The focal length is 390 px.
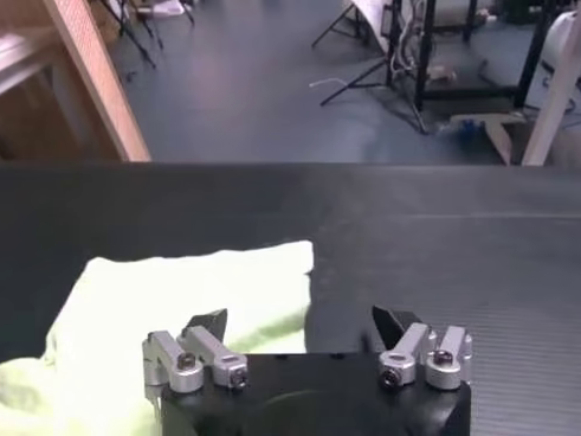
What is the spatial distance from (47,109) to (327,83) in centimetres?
173.6

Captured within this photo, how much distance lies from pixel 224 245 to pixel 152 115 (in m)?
2.295

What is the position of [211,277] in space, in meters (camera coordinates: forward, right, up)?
(0.272, -0.056, -0.042)

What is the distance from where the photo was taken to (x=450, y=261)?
10.46 inches

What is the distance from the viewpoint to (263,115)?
219.6 centimetres

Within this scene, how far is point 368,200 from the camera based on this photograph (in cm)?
31.9

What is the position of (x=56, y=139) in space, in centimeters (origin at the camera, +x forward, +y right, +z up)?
(111.6, -68.2, 22.9)

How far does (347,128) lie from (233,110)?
0.716 m

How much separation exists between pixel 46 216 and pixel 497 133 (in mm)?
1829

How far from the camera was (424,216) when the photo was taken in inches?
11.83

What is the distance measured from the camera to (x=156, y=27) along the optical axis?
379.0 cm

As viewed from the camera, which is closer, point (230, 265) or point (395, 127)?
point (230, 265)

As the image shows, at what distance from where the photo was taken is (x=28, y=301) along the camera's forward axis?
273mm

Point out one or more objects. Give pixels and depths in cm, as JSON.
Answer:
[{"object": "green cloth", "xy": [197, 290], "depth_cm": 26.5}]

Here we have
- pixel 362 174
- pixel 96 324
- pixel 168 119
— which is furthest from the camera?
pixel 168 119

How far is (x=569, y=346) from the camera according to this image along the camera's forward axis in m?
0.214

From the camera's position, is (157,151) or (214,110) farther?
(214,110)

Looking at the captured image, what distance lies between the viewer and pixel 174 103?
8.046 ft
